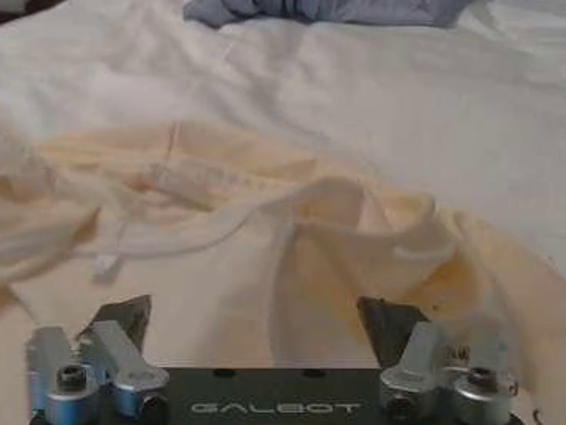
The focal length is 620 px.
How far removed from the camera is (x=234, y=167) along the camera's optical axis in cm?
47.4

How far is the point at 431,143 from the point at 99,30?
0.580 metres

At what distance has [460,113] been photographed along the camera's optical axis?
56.6 cm

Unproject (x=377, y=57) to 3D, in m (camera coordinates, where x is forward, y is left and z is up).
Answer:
(0.715, -0.108, 0.181)

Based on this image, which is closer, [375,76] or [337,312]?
[337,312]

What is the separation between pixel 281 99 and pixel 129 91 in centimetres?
15.3

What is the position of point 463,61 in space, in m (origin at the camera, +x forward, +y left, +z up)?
(0.717, -0.206, 0.174)

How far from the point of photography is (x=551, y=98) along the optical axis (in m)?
0.596

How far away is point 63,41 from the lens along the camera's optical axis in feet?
2.680

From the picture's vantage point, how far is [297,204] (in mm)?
334

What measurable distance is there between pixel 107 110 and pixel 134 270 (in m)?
0.266

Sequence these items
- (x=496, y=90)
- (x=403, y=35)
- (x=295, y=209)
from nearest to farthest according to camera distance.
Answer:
(x=295, y=209) < (x=496, y=90) < (x=403, y=35)

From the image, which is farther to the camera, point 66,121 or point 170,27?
point 170,27

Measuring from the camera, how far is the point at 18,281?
1.123 feet

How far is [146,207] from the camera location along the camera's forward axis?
1.375 ft

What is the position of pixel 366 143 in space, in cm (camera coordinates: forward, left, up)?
(52.5, -6.9, 5.9)

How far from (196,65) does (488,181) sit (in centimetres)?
36.7

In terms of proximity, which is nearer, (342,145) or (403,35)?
(342,145)

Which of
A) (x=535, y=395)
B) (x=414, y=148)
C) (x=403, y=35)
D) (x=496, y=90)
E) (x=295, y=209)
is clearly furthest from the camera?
(x=403, y=35)

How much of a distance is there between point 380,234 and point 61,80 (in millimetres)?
462

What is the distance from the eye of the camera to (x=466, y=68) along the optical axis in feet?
2.259

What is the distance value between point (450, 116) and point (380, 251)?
294 mm

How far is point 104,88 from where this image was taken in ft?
2.024
